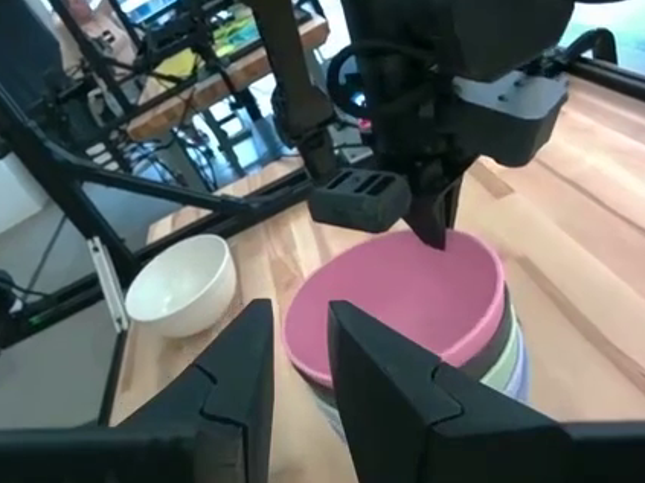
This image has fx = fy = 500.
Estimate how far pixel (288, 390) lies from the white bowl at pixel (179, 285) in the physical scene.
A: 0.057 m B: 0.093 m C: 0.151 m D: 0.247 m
D
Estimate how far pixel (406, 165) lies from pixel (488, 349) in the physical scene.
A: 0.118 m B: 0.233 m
A
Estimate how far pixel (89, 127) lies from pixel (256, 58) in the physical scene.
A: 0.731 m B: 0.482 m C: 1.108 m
A
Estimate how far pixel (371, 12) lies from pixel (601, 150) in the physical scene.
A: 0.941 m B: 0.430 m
B
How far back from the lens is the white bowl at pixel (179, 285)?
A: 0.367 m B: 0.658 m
B
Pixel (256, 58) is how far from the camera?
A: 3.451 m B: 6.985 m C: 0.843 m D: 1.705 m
D
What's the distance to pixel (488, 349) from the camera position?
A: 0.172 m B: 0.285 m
B
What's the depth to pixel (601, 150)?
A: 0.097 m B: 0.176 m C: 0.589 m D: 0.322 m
C
